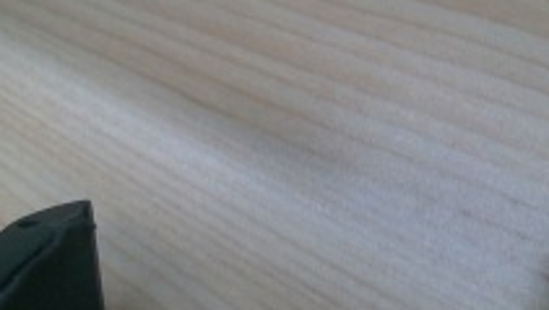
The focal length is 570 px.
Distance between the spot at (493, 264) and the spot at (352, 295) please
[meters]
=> 0.027 meters
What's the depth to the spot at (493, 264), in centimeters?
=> Roughly 10.1 centimeters.
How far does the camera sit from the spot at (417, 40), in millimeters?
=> Approximately 125 millimeters.
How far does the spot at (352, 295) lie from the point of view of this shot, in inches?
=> It's about 3.9 inches away.
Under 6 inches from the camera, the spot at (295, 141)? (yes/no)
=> yes
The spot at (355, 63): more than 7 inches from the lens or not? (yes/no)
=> no
